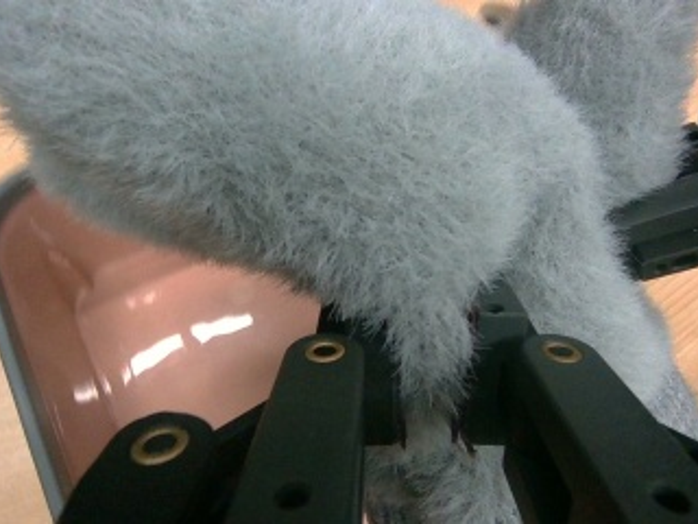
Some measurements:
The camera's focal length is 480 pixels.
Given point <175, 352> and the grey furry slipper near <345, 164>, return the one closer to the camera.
Should be the grey furry slipper near <345, 164>.
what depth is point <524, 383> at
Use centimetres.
The camera is 6.7cm from point <524, 383>.
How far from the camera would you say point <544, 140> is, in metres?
The camera is 0.103m from point <544, 140>.
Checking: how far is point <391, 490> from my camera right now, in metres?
About 0.093m.
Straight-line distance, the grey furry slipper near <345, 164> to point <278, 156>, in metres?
Close to 0.012m.
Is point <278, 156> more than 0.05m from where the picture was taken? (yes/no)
Yes
